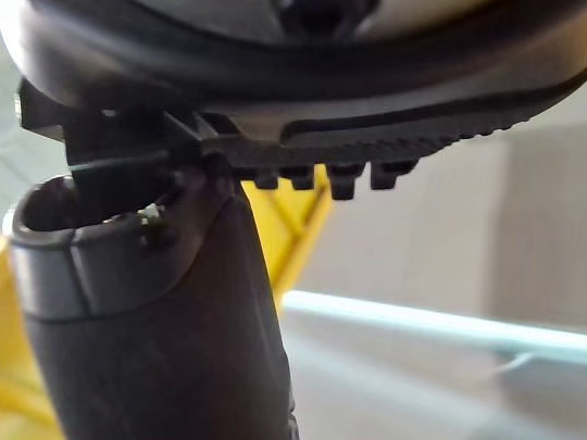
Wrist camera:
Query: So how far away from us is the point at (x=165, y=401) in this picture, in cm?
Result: Close to 6.4 centimeters.
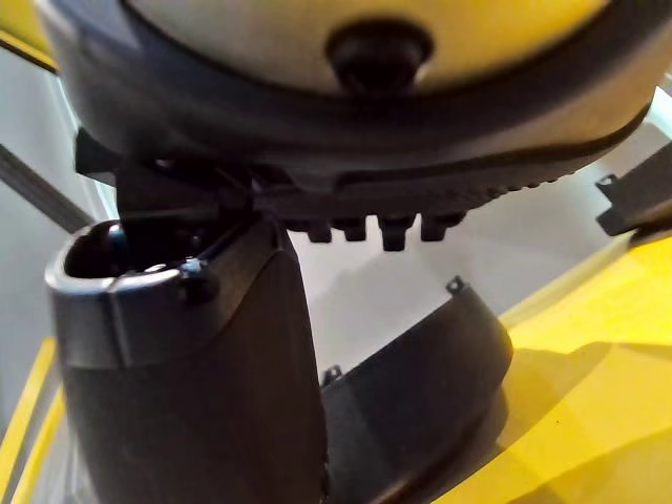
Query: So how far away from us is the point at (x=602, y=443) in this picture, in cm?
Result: Close to 13.5 centimeters.
